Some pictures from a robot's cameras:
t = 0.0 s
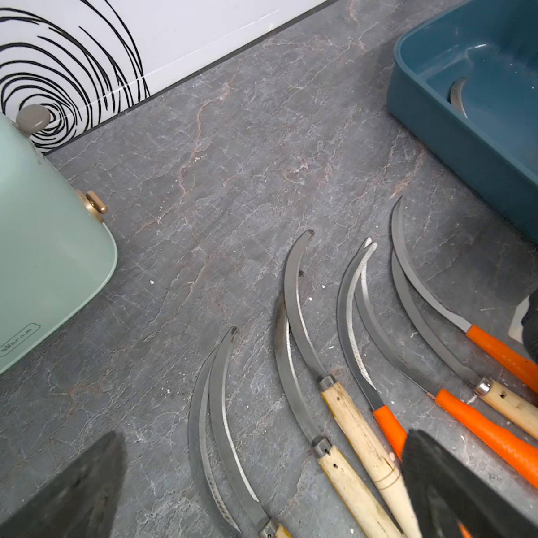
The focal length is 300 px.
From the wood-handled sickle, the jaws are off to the left as seen in the photo.
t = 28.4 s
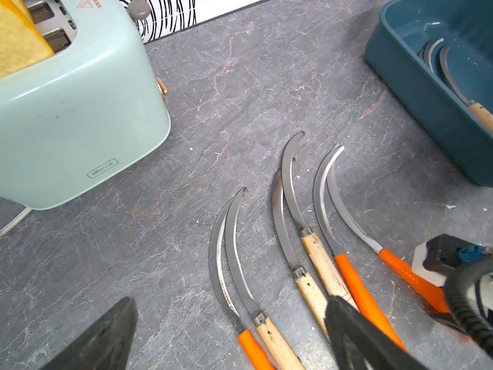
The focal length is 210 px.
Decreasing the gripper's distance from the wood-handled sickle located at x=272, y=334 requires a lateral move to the right.
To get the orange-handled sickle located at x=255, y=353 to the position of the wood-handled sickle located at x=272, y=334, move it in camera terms 1.9 centimeters right, 2.1 centimeters up and 0.1 centimeters back.
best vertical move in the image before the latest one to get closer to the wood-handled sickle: down
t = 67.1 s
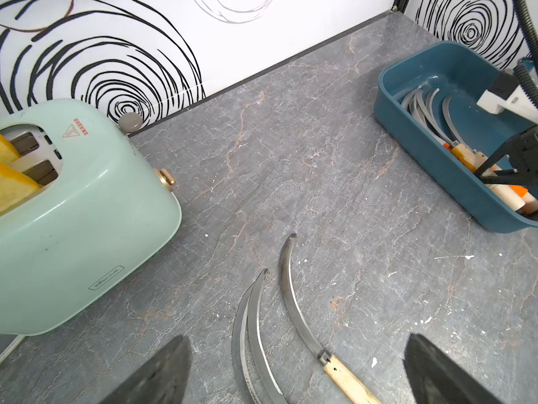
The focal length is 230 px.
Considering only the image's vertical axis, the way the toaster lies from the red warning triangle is down.
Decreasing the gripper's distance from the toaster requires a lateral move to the left.
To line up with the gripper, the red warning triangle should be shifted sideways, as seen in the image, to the right.
